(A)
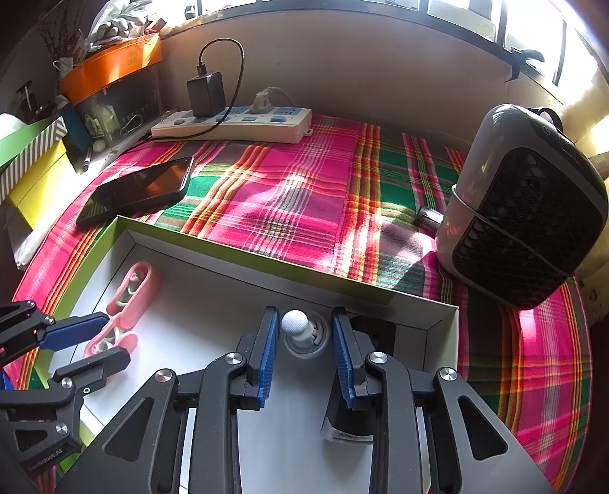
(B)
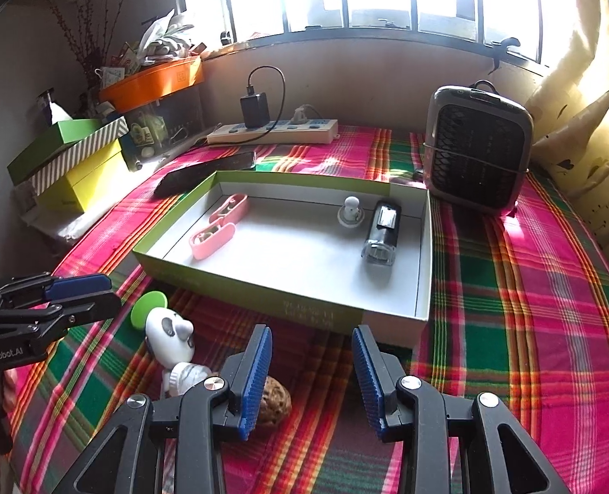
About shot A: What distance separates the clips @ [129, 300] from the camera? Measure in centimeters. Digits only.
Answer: 11.9
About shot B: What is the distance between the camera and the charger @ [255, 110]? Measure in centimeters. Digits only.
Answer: 45.3
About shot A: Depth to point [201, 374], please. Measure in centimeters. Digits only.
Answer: 7.3
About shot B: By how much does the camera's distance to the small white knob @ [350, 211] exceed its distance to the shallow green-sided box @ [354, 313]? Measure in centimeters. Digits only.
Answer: 8.9
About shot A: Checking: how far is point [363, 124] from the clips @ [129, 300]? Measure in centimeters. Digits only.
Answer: 37.3
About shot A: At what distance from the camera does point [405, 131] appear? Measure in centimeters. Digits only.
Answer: 33.2
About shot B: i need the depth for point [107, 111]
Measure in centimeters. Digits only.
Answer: 46.4
